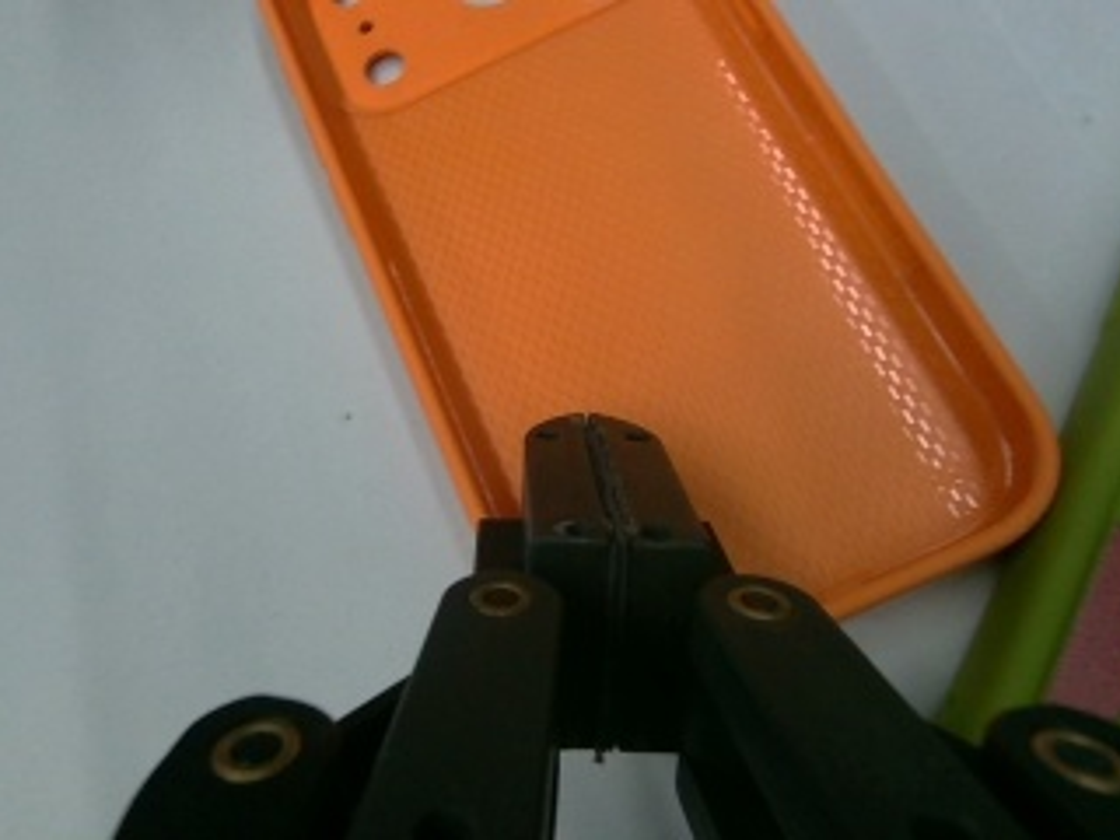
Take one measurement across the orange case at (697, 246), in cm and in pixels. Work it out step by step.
Actual span ≈ 7.6 cm
Edge pixels: (411, 367), (875, 172)
Apparent span = sqrt((875 - 411)^2 + (367 - 172)^2) = 503 px
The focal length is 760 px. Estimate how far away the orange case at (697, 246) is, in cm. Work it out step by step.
Depth = focal length * actual span / apparent span = 760 * 7.6 / 503 = 11.5 cm
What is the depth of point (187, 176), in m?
0.144
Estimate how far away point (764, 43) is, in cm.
12.5
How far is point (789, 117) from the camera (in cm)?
12.3
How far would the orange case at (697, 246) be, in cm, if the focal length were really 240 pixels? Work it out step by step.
Depth = focal length * actual span / apparent span = 240 * 7.6 / 503 = 3.6 cm
